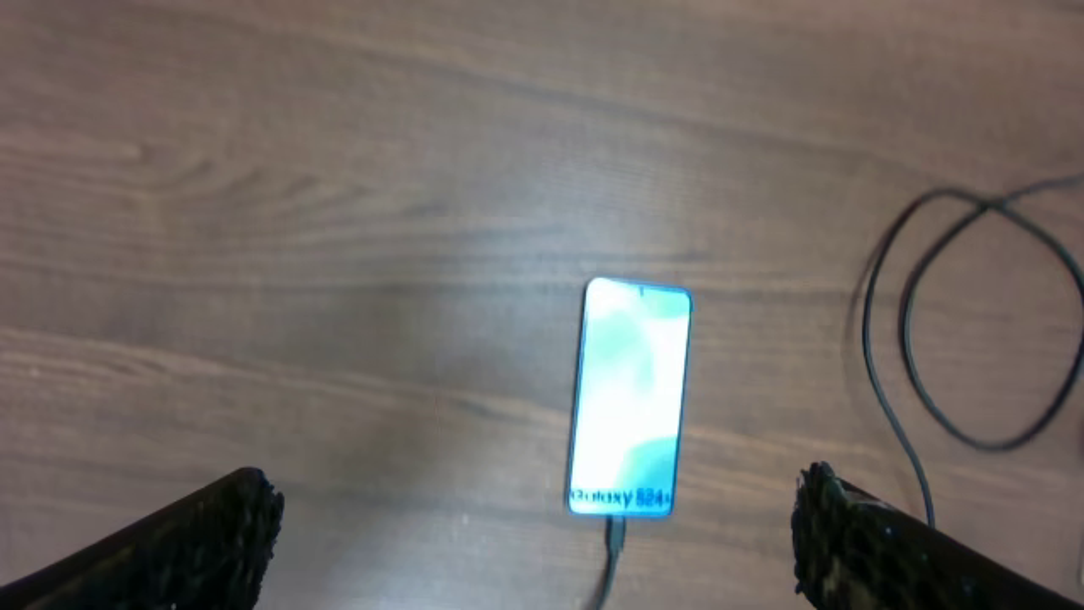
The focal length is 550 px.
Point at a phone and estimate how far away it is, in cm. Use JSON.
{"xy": [637, 314], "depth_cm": 37.5}
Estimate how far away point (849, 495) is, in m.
0.083
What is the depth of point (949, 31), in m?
0.425
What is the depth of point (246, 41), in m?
0.345
